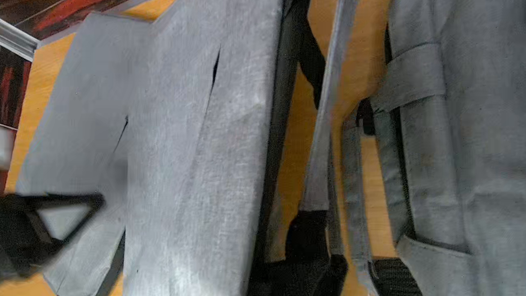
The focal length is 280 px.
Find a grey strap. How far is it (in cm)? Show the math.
Location: (415, 75)
Opposite edges: (399, 55), (413, 101)
Size in the image = √((413 − 399)² + (101 − 55)²) = 48 px
Real size ≈ 3.8 cm
Depth = focal length × real size ÷ size in the image = 280 × 3.8 ÷ 48 = 22.2 cm
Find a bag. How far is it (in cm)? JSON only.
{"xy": [489, 116], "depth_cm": 17.0}
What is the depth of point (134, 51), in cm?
42.2
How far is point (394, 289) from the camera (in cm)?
22.3
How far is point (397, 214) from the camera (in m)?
0.227
